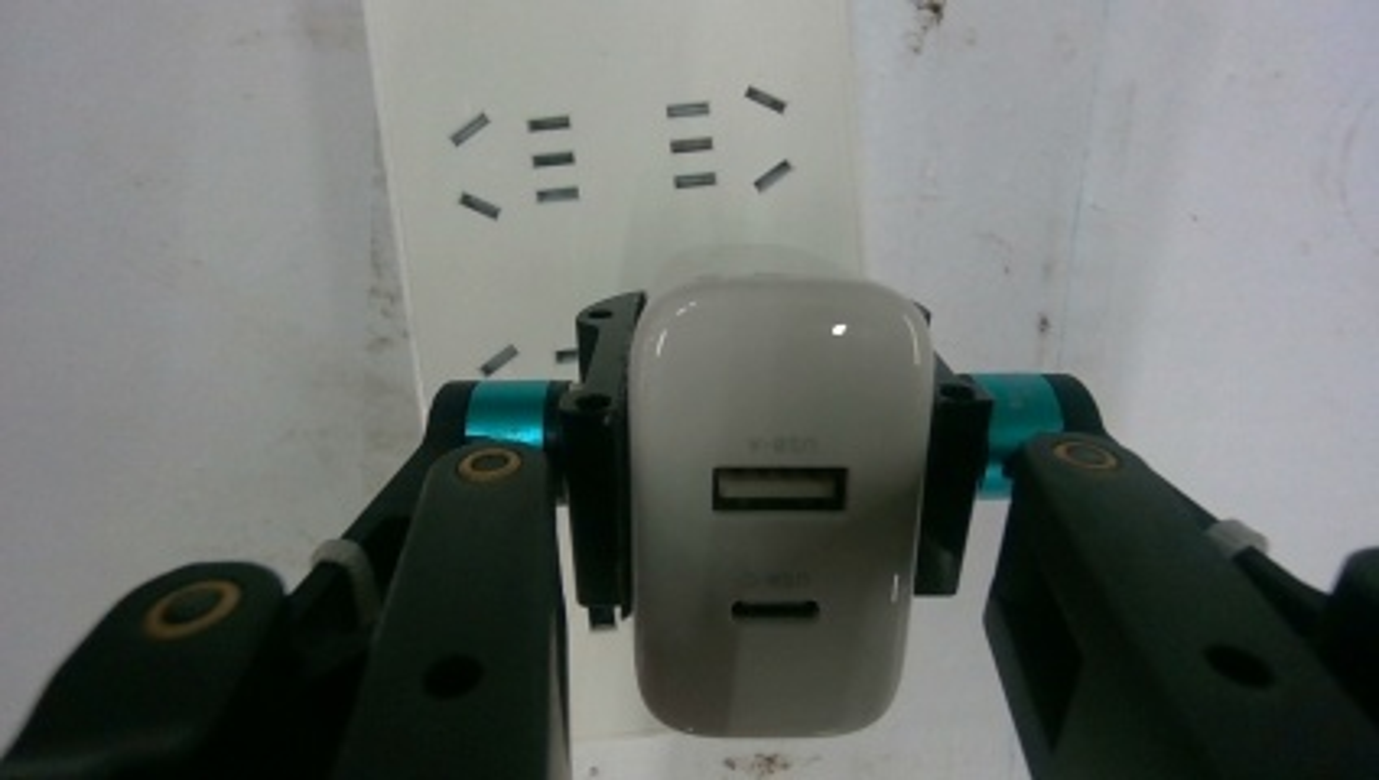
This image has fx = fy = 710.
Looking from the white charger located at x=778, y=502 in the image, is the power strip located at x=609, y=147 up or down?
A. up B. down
A
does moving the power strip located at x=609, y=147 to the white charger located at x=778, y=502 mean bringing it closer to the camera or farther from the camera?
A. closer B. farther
A
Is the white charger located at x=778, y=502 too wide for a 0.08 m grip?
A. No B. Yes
A
